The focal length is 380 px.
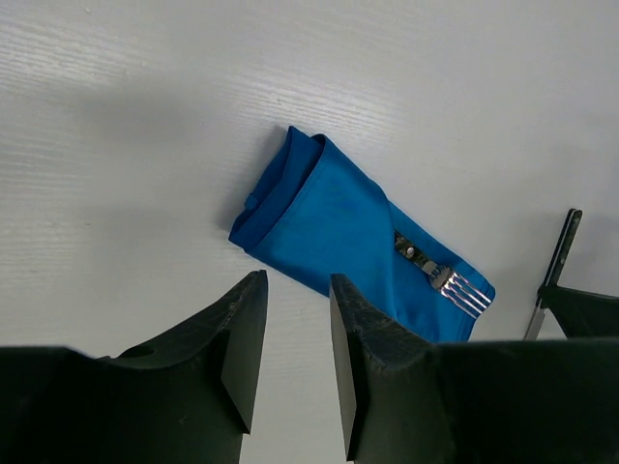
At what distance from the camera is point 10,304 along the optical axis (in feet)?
0.67

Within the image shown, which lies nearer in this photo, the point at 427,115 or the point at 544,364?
the point at 544,364

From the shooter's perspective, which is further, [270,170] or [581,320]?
[581,320]

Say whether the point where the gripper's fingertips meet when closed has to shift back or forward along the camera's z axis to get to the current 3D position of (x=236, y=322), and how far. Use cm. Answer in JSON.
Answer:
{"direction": "back", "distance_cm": 5.8}

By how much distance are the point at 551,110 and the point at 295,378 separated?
0.33 m

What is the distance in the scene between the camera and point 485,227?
1.150ft

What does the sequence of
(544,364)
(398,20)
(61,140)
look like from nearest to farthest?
(544,364) < (61,140) < (398,20)

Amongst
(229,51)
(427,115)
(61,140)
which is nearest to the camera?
(61,140)

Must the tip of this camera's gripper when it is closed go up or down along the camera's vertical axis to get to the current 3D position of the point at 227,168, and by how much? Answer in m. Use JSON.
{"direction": "up", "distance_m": 0.059}

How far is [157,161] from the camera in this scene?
215mm

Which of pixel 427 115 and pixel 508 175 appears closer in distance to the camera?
pixel 427 115

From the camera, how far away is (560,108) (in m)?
0.34

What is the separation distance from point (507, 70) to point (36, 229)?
1.139 ft

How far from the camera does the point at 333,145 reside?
23.5 cm

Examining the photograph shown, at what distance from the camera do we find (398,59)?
259 mm

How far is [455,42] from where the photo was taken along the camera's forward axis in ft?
0.90

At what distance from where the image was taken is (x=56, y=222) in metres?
0.20

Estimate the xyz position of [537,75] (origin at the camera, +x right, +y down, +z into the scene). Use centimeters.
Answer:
(19.1, -13.8, 31.8)

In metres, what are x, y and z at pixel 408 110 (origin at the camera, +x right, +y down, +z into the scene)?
(0.070, -0.092, 0.275)

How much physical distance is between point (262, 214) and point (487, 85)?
0.21 metres

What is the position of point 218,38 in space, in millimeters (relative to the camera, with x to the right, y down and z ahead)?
(-52, -110, 208)

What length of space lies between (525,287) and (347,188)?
0.28 meters

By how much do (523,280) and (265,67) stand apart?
0.34m

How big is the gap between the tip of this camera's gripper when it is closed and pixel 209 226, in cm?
11.0

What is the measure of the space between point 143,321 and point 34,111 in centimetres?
13.1

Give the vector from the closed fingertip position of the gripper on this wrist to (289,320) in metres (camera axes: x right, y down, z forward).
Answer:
(-0.011, 0.047, 0.140)

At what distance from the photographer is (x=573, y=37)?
322mm
